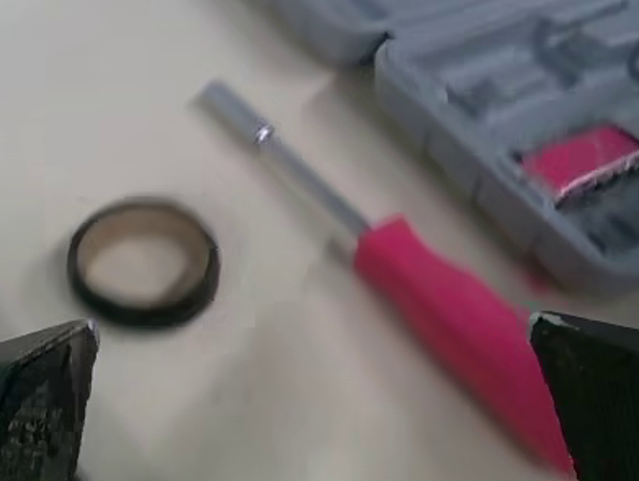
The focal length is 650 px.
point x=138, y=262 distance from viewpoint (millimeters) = 184
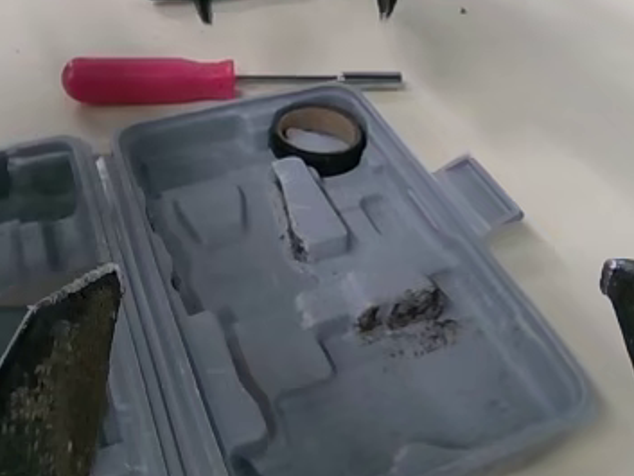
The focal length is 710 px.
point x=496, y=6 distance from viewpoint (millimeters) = 456
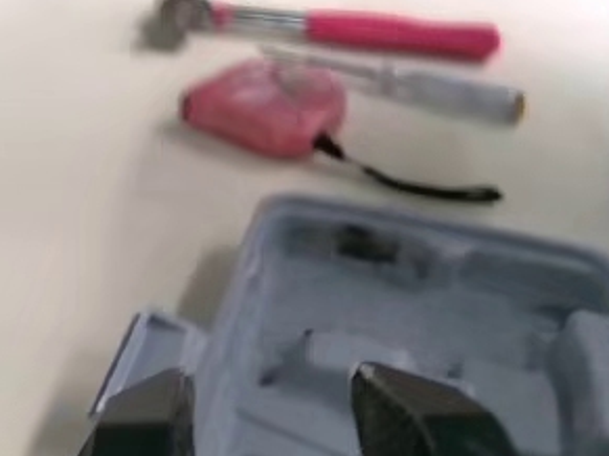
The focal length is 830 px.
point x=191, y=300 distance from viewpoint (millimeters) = 260
